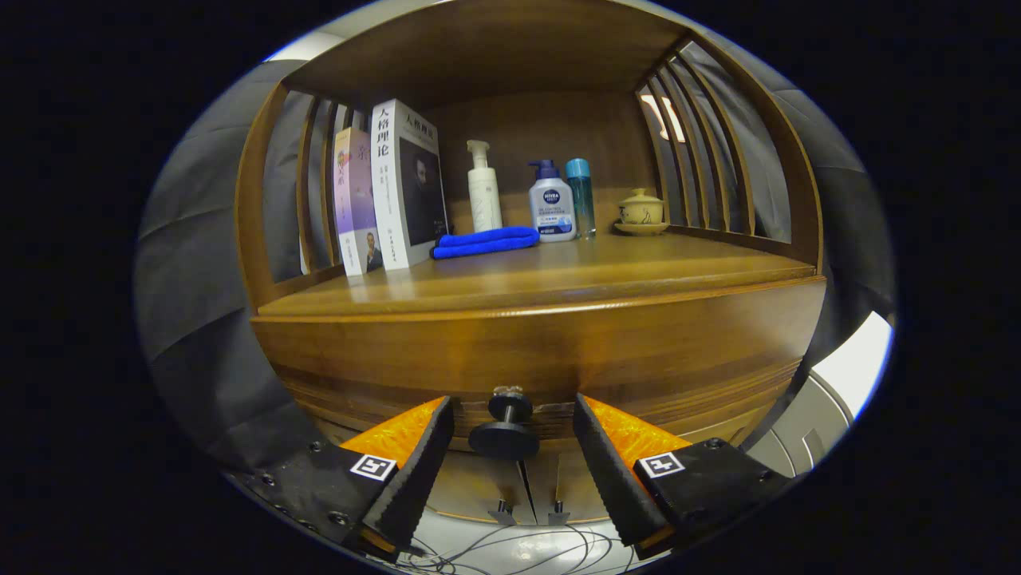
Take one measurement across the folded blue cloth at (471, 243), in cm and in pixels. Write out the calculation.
Physical size ≈ 13.3 cm
Opposite edges: (434, 248), (539, 234)
Size in pixels = sqrt((539 - 434)^2 + (248 - 234)^2) = 106 px
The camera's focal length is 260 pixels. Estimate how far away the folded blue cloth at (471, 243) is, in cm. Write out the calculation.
Depth = focal length * physical size / size in pixels = 260 * 13.3 / 106 = 32.6 cm
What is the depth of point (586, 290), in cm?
13.1
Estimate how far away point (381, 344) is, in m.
0.145
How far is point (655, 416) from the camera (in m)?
0.141
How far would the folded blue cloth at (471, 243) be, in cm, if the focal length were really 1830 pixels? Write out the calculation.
Depth = focal length * physical size / size in pixels = 1830 * 13.3 / 106 = 229.6 cm
